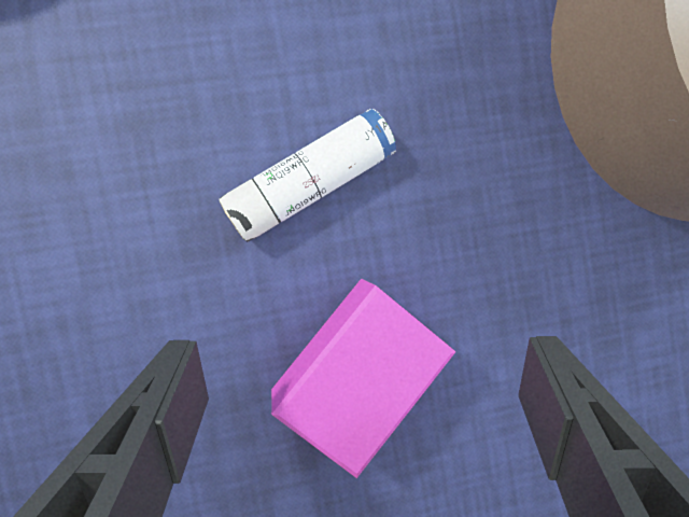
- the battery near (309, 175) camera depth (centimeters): 13.9
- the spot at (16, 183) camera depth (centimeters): 14.3
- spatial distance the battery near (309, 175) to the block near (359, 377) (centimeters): 5.5
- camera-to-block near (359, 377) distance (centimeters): 13.3
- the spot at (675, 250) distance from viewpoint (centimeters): 17.1
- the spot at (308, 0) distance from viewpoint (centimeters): 15.2
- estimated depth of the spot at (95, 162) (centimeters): 14.6
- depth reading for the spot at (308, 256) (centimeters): 15.5
